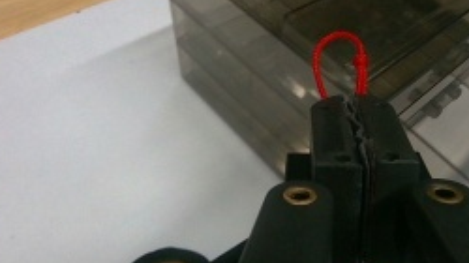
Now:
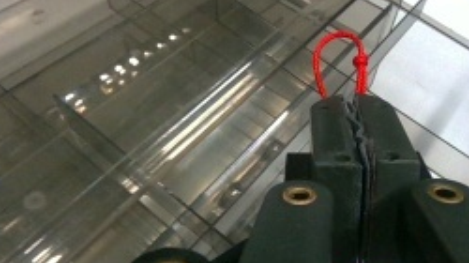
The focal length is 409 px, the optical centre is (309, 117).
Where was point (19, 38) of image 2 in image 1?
out of view
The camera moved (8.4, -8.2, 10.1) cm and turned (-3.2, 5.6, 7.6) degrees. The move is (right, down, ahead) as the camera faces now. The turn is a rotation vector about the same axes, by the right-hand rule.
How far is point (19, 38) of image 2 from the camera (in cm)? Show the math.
Match in image 1: out of view, so can't triangulate
Depth by eye: about 18.7 cm
